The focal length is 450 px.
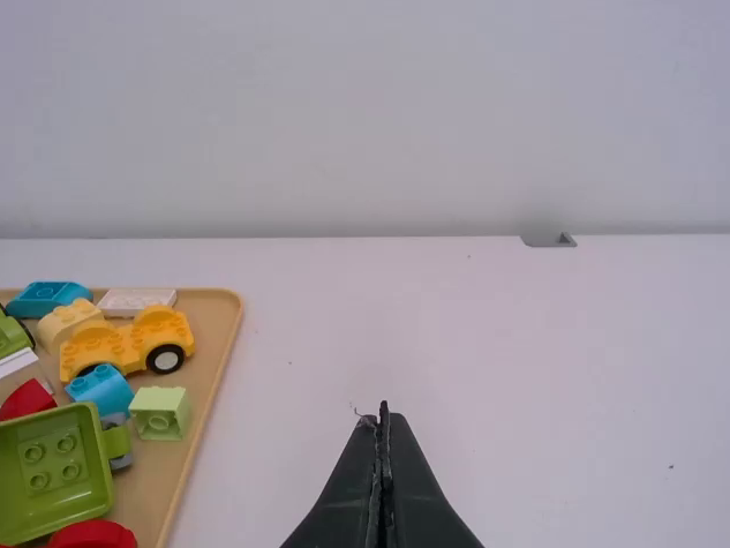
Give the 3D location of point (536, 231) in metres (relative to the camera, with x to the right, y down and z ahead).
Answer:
(0.232, -0.057, 0.601)

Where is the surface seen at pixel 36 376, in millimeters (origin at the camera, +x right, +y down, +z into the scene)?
(-238, 75, 329)

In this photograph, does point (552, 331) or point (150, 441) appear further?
point (552, 331)

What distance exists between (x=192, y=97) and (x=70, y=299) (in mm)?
250

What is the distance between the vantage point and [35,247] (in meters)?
0.542

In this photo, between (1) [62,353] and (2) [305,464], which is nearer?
(2) [305,464]

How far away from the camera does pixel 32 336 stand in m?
0.400

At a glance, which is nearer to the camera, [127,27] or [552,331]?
[552,331]

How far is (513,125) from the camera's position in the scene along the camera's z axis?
0.530m

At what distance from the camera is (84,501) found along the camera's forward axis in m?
0.244

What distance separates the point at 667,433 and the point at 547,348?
10.7 cm

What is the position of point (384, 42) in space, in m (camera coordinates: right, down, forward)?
(0.021, -0.248, 0.481)

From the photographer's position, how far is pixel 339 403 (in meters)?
0.342

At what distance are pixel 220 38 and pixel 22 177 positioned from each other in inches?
11.66

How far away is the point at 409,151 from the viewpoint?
544 mm

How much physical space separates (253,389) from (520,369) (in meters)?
0.218

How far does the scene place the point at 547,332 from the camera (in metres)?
0.411

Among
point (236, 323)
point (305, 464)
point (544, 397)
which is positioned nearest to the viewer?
point (305, 464)

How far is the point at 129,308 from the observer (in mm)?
417

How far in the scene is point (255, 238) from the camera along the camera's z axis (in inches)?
22.15

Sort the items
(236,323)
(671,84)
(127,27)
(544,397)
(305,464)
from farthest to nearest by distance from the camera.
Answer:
(671,84), (127,27), (236,323), (544,397), (305,464)

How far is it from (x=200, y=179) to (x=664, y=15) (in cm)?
55.1

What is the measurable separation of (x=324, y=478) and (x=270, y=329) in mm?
162
